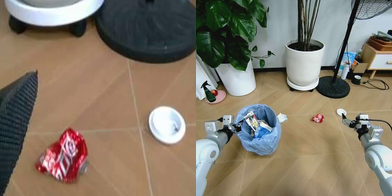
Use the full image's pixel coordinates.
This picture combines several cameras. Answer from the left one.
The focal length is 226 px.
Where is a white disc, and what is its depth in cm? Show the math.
Pixel: (168, 123)
Edges: (148, 125), (185, 125)
Apparent size = 185 - 148 = 37 px
Physical size ≈ 9.4 cm
Depth = focal length · physical size / apparent size = 226 · 9.4 / 37 = 57.4 cm
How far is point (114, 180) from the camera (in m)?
0.505
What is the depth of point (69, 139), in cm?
49.9
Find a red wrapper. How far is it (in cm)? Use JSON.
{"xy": [63, 162], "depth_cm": 49.0}
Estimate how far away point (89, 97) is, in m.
0.658
